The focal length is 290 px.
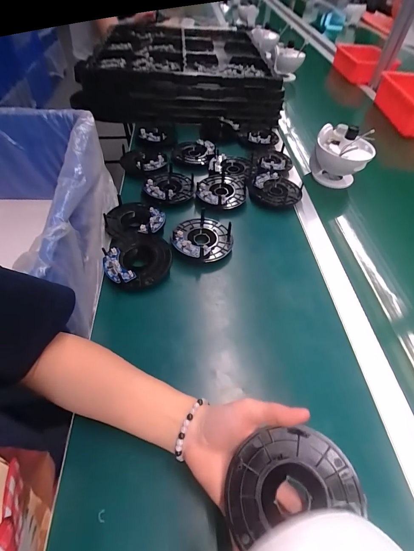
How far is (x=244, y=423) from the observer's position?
248 millimetres

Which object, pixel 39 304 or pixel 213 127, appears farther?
pixel 213 127

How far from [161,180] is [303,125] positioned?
3.046ft

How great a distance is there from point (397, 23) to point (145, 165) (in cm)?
98.5

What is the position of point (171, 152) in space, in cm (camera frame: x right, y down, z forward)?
(-7.9, -27.7, 66.1)

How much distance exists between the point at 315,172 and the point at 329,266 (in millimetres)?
227

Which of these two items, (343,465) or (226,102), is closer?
(343,465)

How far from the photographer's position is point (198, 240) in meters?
0.499

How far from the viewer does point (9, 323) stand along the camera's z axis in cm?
26.2

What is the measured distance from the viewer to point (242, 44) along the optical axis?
105.8cm

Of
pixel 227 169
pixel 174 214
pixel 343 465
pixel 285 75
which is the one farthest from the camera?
pixel 285 75

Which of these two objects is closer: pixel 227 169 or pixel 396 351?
pixel 396 351

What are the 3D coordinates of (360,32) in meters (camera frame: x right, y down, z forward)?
(0.913, -1.452, 1.750)

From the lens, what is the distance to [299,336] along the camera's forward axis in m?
0.396

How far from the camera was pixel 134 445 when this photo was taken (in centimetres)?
30.9

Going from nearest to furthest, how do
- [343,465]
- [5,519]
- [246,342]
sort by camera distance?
[5,519], [343,465], [246,342]

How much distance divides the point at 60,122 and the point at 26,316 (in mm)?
415

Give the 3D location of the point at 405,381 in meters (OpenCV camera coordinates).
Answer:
(0.274, 0.147, 0.406)

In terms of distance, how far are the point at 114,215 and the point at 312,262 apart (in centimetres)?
34.8

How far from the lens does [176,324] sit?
0.405 metres

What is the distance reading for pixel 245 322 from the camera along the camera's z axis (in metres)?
0.413

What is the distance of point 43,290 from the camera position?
279 mm

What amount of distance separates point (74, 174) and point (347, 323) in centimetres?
58.1
